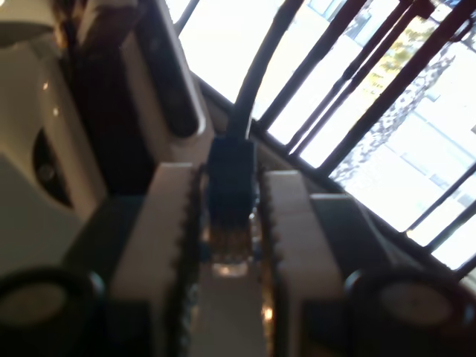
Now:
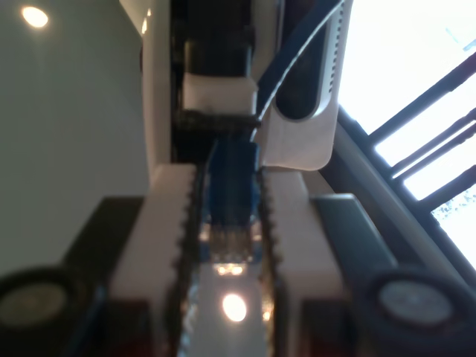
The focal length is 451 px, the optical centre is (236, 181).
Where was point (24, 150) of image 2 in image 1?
out of view
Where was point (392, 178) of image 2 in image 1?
[289, 154]
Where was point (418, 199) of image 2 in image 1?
[315, 167]
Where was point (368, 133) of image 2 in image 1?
[258, 118]
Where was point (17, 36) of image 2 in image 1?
out of view
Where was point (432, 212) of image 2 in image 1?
[331, 175]
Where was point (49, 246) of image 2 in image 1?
out of view
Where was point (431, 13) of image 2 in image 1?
out of view
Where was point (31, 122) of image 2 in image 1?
out of view
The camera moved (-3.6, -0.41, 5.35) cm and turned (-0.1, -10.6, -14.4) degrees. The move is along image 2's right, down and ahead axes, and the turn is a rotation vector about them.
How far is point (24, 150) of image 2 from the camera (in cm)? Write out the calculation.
In image 1: out of view, so can't triangulate
Estimated depth: about 234.8 cm
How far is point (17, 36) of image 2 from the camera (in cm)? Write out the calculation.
In image 1: out of view, so can't triangulate
Estimated depth: about 240.0 cm
